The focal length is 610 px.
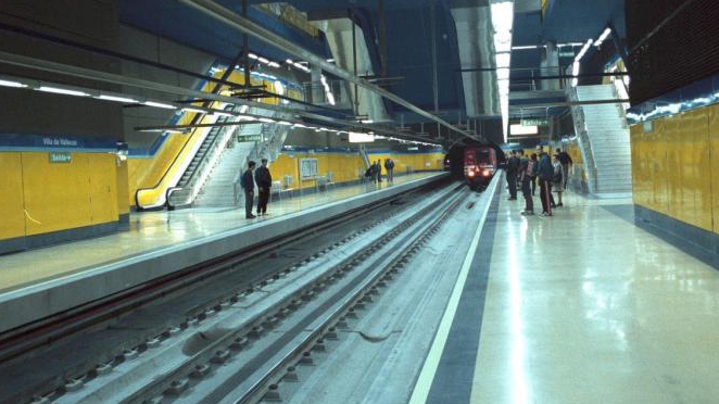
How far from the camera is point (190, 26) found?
1781 cm

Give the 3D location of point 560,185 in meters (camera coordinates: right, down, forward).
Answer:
(5.50, -0.47, 16.71)

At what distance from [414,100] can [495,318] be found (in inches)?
956

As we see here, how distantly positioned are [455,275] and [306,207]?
8862 millimetres

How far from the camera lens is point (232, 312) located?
25.5ft

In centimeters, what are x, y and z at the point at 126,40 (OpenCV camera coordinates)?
(-668, -463, 1707)

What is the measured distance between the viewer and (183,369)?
5.33m

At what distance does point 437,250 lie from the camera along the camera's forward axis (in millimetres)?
12605

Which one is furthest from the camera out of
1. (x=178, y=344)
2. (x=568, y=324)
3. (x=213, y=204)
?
(x=213, y=204)

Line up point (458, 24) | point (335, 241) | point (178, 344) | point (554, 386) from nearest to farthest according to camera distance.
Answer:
point (554, 386)
point (178, 344)
point (335, 241)
point (458, 24)

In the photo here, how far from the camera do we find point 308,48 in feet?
75.4

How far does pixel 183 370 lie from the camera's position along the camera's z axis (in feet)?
17.5

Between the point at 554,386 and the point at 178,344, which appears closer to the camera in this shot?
the point at 554,386

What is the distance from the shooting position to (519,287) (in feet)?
22.0

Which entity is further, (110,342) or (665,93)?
(665,93)

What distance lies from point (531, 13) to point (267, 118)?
1188 cm

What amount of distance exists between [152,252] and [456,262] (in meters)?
5.17

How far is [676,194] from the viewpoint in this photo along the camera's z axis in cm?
951

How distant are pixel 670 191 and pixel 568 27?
1310cm

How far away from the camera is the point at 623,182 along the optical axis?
1974 cm

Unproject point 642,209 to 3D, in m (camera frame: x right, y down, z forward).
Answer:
(5.47, 0.13, 11.90)

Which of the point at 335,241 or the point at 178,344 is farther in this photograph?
the point at 335,241

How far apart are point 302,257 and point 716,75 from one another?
7458 mm
